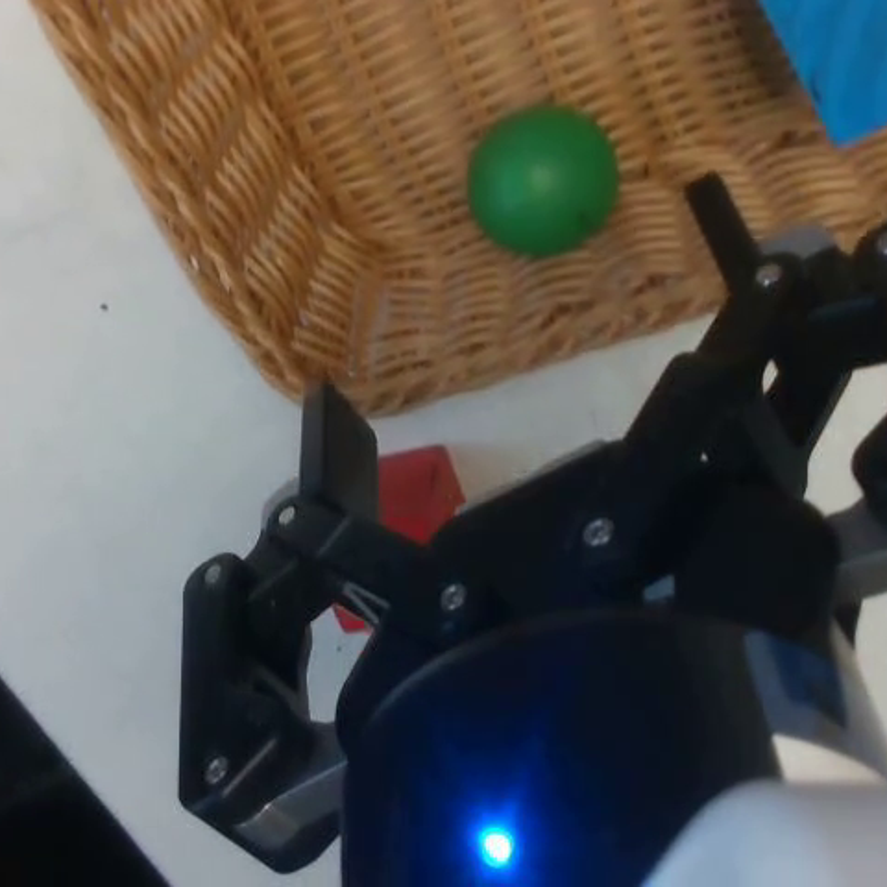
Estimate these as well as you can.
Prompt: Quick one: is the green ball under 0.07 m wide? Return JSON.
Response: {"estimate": true}

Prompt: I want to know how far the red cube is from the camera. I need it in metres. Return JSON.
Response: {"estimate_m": 0.407}

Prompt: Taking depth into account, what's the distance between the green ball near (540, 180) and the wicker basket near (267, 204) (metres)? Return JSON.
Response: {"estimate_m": 0.089}

